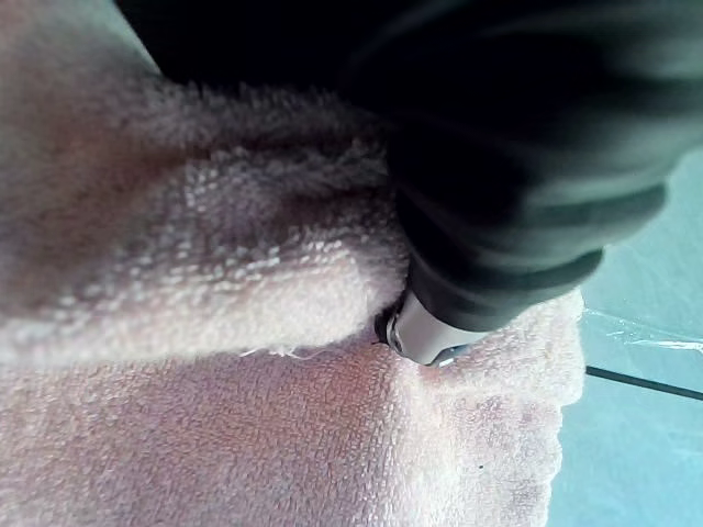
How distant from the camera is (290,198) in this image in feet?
0.29

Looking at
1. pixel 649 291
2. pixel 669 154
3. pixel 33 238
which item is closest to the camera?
pixel 669 154

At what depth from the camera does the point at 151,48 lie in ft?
0.25

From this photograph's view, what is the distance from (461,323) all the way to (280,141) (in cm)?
6.7

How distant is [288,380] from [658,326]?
30.3 cm

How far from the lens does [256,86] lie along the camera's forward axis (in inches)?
3.21

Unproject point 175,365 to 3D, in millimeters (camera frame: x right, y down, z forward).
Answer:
(-54, 26, 97)

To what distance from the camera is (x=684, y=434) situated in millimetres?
261

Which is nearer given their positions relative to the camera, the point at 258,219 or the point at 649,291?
the point at 258,219

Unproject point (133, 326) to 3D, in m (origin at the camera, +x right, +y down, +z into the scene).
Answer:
(-0.055, 0.012, 0.080)

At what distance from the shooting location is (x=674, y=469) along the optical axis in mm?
256

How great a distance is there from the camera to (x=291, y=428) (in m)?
0.10

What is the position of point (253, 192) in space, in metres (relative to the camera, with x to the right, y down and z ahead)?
(-0.028, -0.021, 0.086)

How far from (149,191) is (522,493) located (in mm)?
160

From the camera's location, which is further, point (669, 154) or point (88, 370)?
point (88, 370)

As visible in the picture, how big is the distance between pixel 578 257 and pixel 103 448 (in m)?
0.13

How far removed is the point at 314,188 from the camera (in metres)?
0.09

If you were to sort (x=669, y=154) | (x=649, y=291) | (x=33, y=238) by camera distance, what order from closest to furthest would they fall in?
1. (x=669, y=154)
2. (x=33, y=238)
3. (x=649, y=291)

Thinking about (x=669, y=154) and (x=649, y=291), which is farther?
(x=649, y=291)

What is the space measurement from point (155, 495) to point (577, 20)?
0.13 m

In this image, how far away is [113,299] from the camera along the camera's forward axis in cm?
7.7

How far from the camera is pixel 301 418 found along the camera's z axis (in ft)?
0.32

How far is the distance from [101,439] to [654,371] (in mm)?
343
